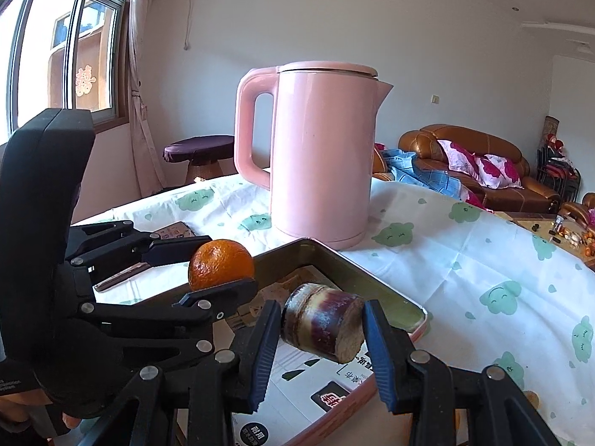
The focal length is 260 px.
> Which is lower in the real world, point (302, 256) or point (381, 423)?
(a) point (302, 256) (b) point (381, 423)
b
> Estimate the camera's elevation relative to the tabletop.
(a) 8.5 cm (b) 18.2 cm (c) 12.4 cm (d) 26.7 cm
b
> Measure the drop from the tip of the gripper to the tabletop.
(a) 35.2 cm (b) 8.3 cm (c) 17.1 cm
b
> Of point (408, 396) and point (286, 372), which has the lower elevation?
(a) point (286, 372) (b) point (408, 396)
a
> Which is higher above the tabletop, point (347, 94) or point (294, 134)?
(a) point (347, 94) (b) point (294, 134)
a
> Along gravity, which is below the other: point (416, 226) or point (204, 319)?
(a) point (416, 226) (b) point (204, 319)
a
